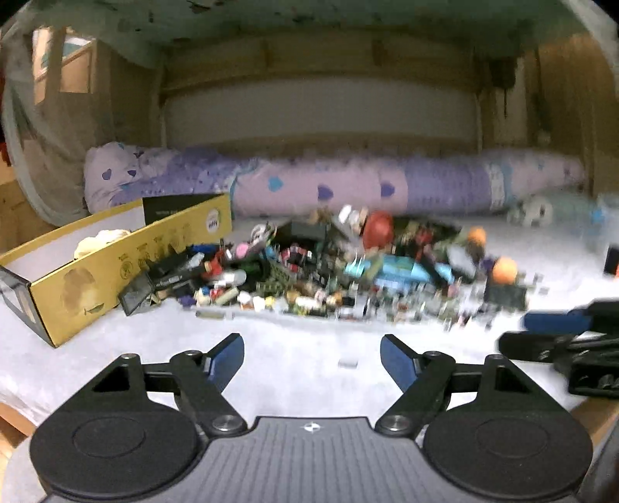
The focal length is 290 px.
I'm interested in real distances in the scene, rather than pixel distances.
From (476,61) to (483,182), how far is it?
121.0 centimetres

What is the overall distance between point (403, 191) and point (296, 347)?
588 millimetres

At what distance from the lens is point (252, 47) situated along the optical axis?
1.206 metres

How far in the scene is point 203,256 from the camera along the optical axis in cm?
42.5

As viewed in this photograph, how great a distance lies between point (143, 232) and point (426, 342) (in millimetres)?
434

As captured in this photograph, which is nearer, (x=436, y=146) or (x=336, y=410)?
(x=336, y=410)

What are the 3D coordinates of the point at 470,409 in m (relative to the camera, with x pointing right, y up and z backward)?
(0.041, -0.037, -0.060)

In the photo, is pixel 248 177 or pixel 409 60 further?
pixel 409 60

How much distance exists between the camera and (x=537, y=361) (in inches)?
7.30

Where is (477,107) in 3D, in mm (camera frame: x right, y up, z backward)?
(1011, 988, -1349)

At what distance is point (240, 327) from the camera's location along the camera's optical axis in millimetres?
311

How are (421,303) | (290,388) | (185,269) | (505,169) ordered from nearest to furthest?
(290,388) → (421,303) → (185,269) → (505,169)

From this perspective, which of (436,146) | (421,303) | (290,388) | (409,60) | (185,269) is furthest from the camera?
(436,146)

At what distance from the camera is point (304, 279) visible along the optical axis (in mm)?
407

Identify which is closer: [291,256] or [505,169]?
[291,256]

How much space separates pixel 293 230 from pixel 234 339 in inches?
12.08

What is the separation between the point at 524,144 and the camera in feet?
3.622

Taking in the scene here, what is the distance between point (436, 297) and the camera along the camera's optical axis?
14.01 inches

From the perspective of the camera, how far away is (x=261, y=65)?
49.59 inches

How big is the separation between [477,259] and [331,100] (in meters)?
1.341

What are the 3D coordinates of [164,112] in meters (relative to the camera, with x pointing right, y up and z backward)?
(-0.881, 0.928, -1.359)

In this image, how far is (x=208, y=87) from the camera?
132.0cm

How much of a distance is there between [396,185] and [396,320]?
0.518m
